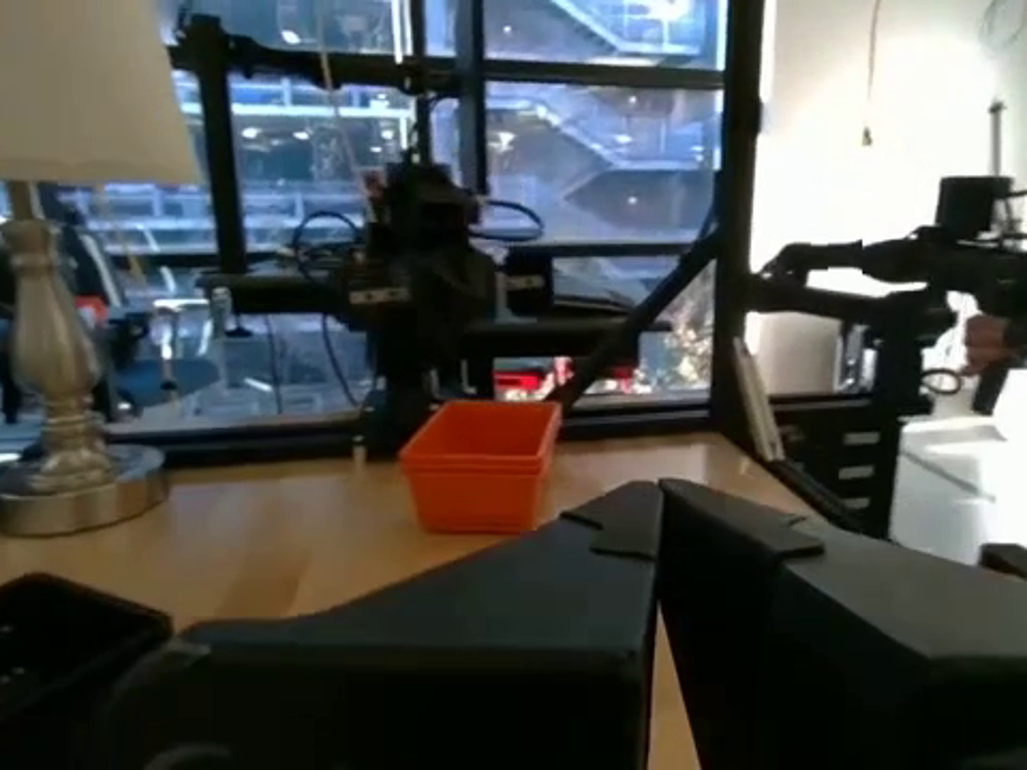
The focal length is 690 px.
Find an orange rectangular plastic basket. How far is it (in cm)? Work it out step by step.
Pixel: (476, 458)
Edges: (401, 466), (548, 466)
Size in pixels = 548 - 401 = 147 px
Real size: about 12.3 cm
Depth = focal length * real size / size in pixels = 690 * 12.3 / 147 = 57.7 cm
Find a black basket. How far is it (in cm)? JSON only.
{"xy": [16, 659], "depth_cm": 39.3}
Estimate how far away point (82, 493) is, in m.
0.60
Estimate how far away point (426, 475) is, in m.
0.58
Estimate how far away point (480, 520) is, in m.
0.59
